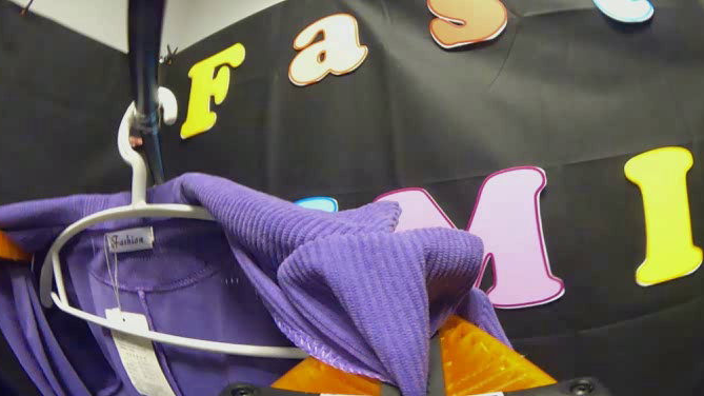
1. Okay, how far behind pixel [641, 185] does pixel [559, 5] sit?
(a) 10.0 centimetres
(b) 5.6 centimetres
(a) 10.0 centimetres
2. At what distance from the camera does pixel [620, 208] appear?
(a) 74.0 centimetres
(b) 42.6 centimetres
(c) 128.6 centimetres
(b) 42.6 centimetres
3. How far away from the viewer does pixel [258, 1] sit?
(a) 415.2 centimetres
(b) 149.7 centimetres
(c) 249.3 centimetres
(b) 149.7 centimetres
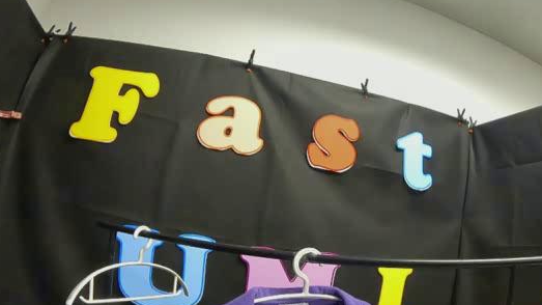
4. At what distance from the camera does pixel [337, 297] appear?
(a) 494.8 centimetres
(b) 111.2 centimetres
(c) 52.7 centimetres
(d) 234.6 centimetres
(c) 52.7 centimetres
5. How far away from the viewer does pixel [505, 24] sit?
(a) 40.1 centimetres
(b) 427.0 centimetres
(c) 194.1 centimetres
(d) 88.2 centimetres
(c) 194.1 centimetres
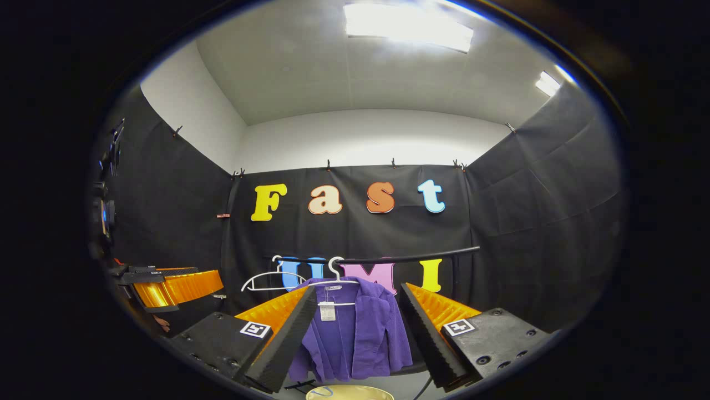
6. At what distance from the camera does pixel [287, 230] appear?
(a) 55.0 centimetres
(b) 14.5 centimetres
(c) 107.0 centimetres
(d) 28.3 centimetres
(c) 107.0 centimetres
7. How far away from the viewer does pixel [376, 294] sit?
(a) 7.3 centimetres
(b) 13.9 centimetres
(c) 50.5 centimetres
(d) 26.5 centimetres
(c) 50.5 centimetres
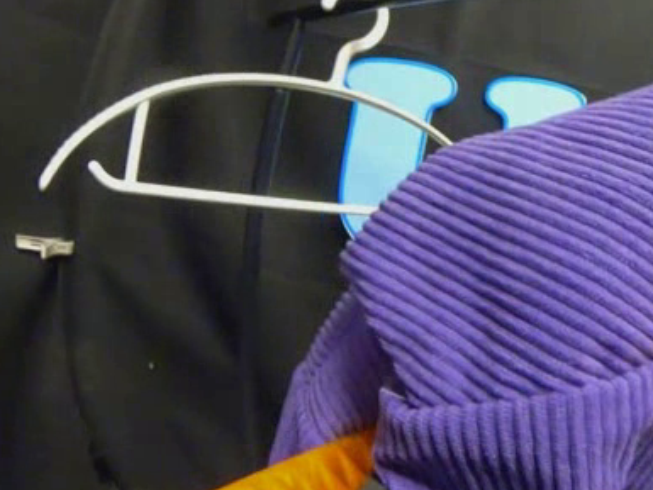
8. At what distance from the camera does pixel [270, 151] appear?
(a) 30.4 centimetres
(b) 18.6 centimetres
(c) 49.5 centimetres
(c) 49.5 centimetres
9. How far away from the viewer does pixel [184, 294] sit?
(a) 50.2 centimetres
(b) 28.6 centimetres
(c) 16.3 centimetres
(d) 88.2 centimetres
(d) 88.2 centimetres
